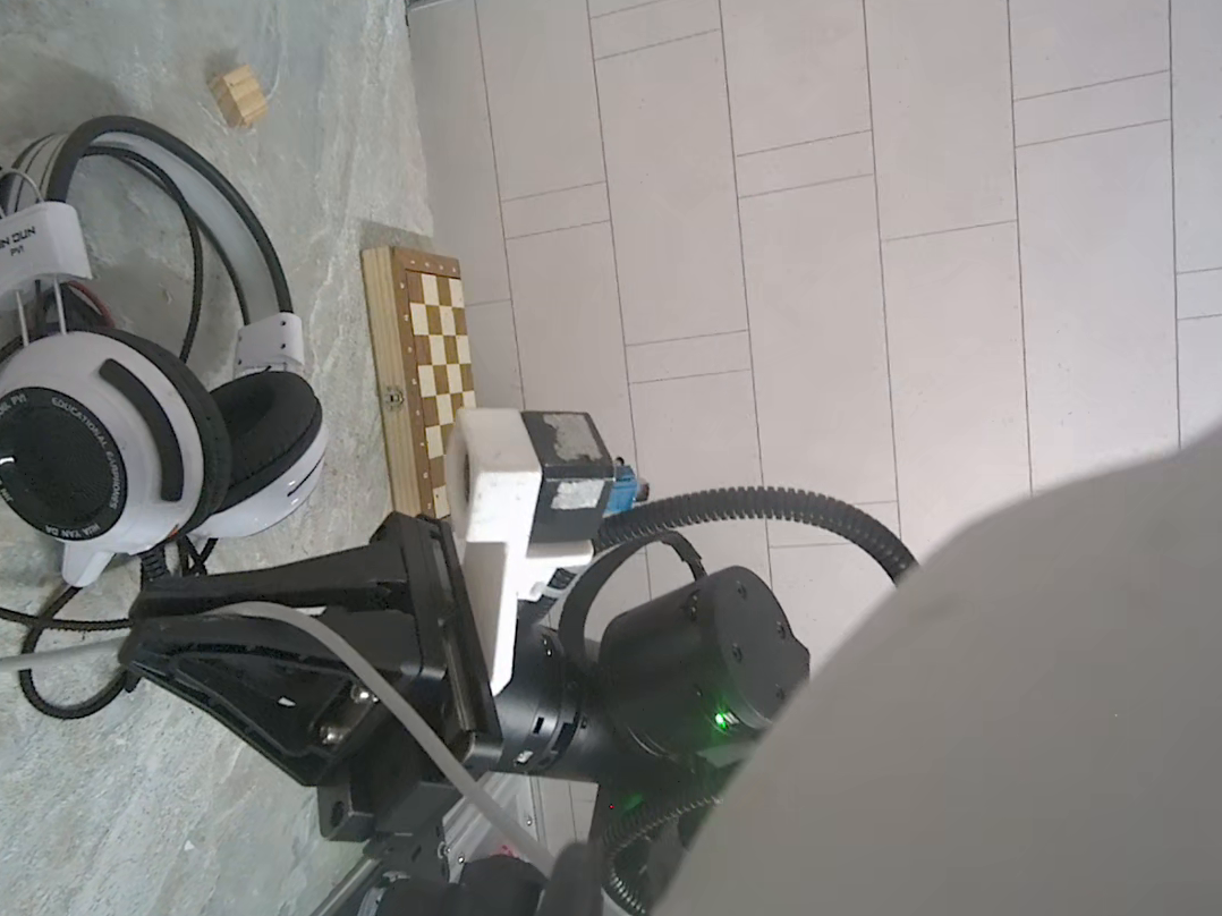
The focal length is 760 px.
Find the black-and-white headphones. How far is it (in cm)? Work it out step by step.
Position in the image: (129, 459)
Edge pixels: (64, 136), (186, 533)
Span in pixels = sqrt((186 - 64)**2 + (533 - 136)**2) = 415 px
Actual span ~ 18.6 cm
Distance = focal length * actual span / span in pixels = 760 * 18.6 / 415 = 34.1 cm
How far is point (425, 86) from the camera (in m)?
0.831
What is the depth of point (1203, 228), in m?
0.660
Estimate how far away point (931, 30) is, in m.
0.694
